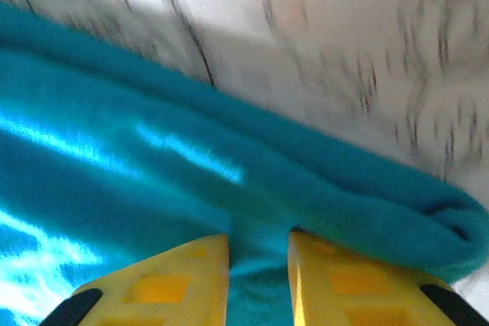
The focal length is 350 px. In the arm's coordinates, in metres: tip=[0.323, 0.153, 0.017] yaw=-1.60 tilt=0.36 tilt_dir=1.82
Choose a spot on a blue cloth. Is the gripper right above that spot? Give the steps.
Blue cloth: pixel (103, 149)
Going straight down, the gripper lands at: (259, 249)
Offset right in the picture: about -0.039 m
Offset up in the picture: about 0.028 m
Picture right, in the arm's axes = (cos(yaw), sin(yaw)) = (cos(-1.60), sin(-1.60)) = (-0.029, -1.000)
Picture up, in the arm's axes = (-sin(yaw), cos(yaw)) = (1.000, -0.029)
Move = offset right * picture right + offset up * picture up = -0.039 * (-0.029, -1.000) + 0.028 * (1.000, -0.029) = (0.029, 0.038) m
Target = tip + move = (0.323, 0.153) + (0.029, 0.038) = (0.352, 0.191) m
Distance to move = sqrt(0.029^2 + 0.038^2) = 0.048 m
Lined up (within 0.02 m)? 0.048 >= 0.02, so no
